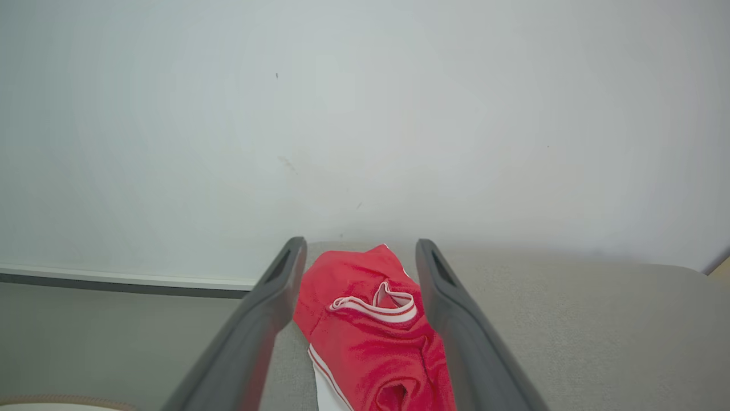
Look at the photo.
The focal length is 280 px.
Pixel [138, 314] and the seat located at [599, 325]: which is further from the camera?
pixel [138, 314]
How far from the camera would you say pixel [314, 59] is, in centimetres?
44.7 cm
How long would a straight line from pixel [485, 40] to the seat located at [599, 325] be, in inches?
19.2 in
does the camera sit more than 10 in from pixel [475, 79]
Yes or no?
yes
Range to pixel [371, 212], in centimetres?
61.1 cm
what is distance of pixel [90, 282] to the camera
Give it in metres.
0.750 m
